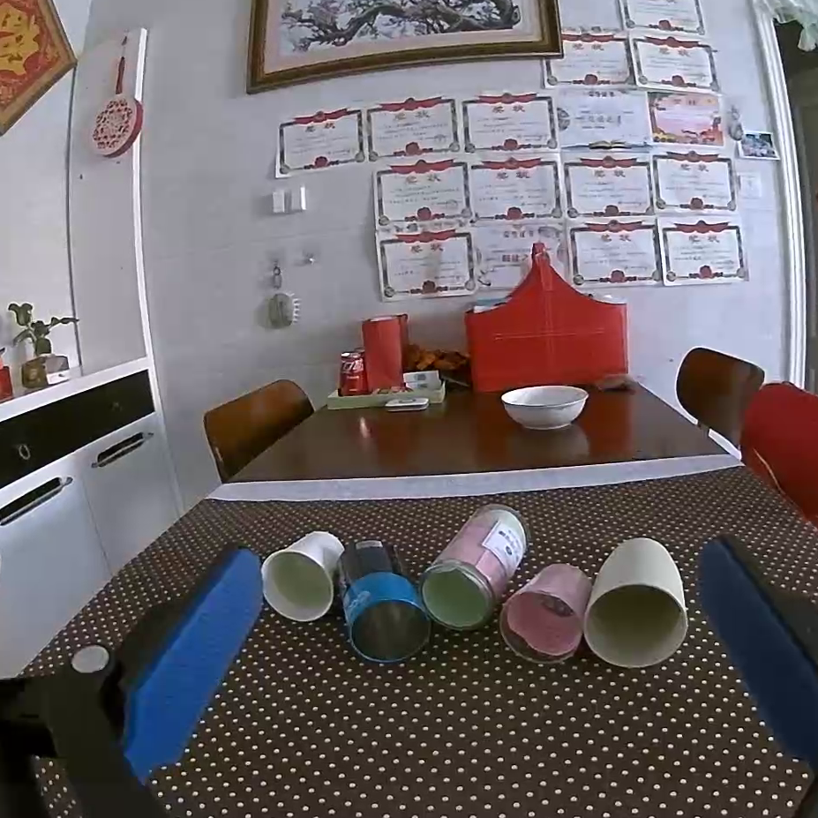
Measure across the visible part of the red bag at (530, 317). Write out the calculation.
Real size ≈ 39.0 cm
Opposite edges: (464, 322), (626, 310)
Apparent size = √((626 − 464)² + (322 − 310)²) = 162 px
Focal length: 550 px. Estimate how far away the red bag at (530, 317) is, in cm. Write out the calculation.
Depth = focal length × real size / apparent size = 550 × 39.0 / 162 = 132.4 cm
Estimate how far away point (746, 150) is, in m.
1.316
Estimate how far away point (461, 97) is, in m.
1.311
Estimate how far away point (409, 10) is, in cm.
123.6
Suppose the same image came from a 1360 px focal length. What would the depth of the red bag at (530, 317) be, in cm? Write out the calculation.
Depth = focal length × real size / apparent size = 1360 × 39.0 / 162 = 327.4 cm
